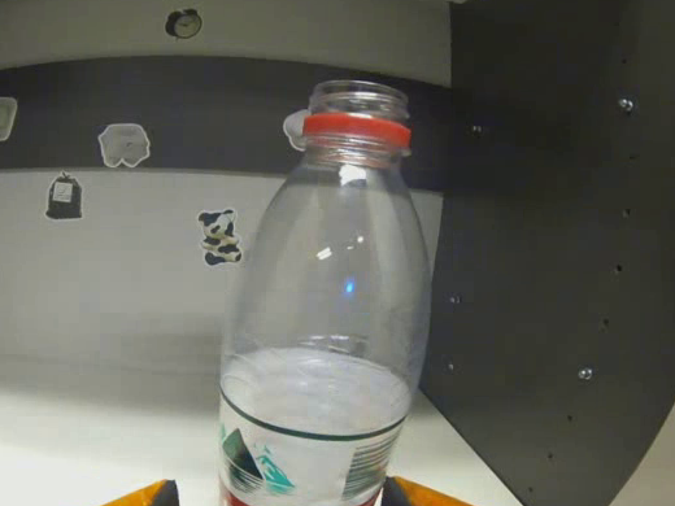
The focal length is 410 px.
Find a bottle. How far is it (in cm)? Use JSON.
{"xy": [330, 299], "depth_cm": 10.4}
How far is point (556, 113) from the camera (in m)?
0.192
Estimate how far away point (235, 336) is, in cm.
11.8
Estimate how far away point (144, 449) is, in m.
0.252
